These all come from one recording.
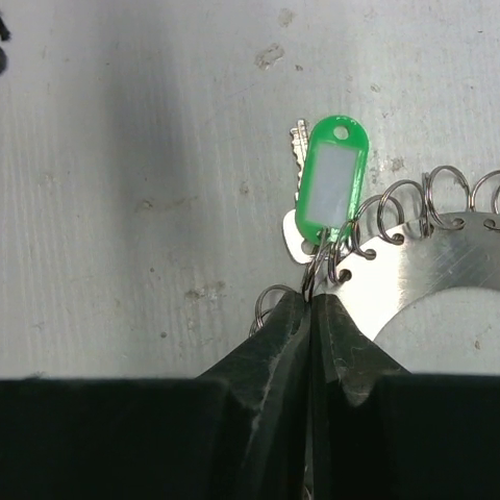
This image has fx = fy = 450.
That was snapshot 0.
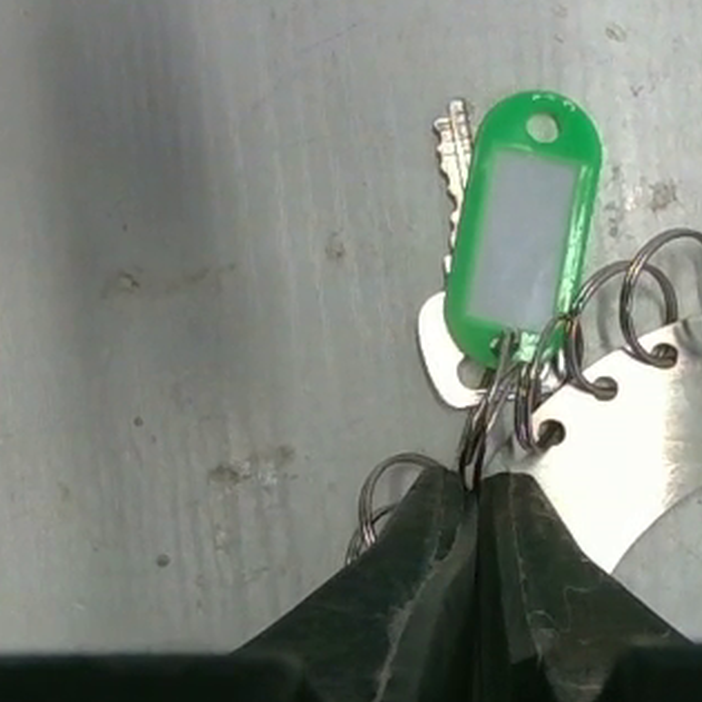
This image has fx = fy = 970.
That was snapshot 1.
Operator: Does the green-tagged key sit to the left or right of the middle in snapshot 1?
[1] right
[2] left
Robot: 1
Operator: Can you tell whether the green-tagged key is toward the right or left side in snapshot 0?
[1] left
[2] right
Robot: 2
